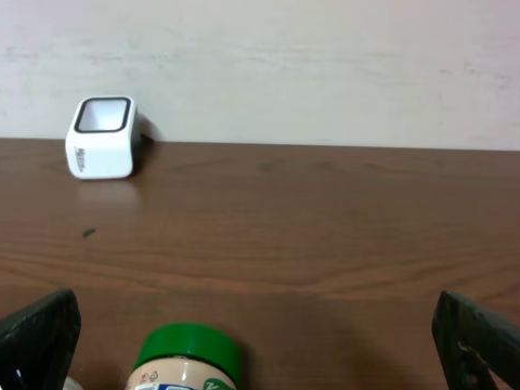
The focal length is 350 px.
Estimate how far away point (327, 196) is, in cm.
47.2
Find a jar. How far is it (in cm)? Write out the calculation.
Pixel: (189, 352)
Endpoints: (139, 356), (238, 356)
Size in pixels = 238 - 139 = 99 px
True size: about 5.9 cm
Depth = focal length * true size / size in pixels = 350 * 5.9 / 99 = 20.9 cm
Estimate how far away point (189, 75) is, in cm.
56.4
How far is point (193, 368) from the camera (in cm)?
19.0
